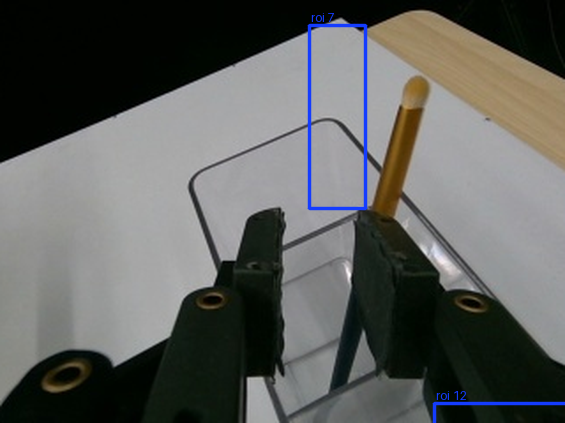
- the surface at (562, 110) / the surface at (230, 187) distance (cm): 29.2
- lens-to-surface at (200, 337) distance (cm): 6.0
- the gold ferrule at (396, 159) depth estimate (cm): 11.0
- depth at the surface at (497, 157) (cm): 25.2
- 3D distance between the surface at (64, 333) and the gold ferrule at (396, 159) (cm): 22.2
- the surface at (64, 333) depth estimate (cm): 23.0
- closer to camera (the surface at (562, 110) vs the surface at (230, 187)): surface at (230, 187)
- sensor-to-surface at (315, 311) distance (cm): 20.6
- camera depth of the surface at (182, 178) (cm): 29.4
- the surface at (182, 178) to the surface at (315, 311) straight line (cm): 15.1
